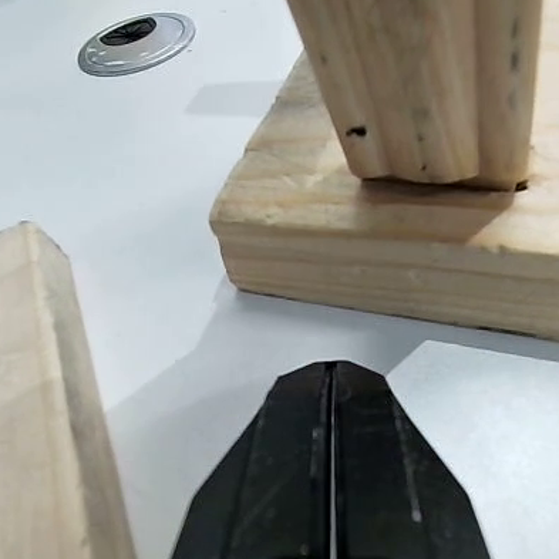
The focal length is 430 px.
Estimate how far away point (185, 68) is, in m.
0.196
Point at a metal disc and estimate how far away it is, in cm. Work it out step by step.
Pixel: (138, 43)
Edges: (78, 63), (193, 25)
Apparent span = √((193 − 78)² + (63 − 25)²) = 121 px
True span ≈ 5.9 cm
Distance = focal length × true span / apparent span = 430 × 5.9 / 121 = 21.0 cm
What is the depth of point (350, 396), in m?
0.081
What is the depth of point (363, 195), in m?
0.104
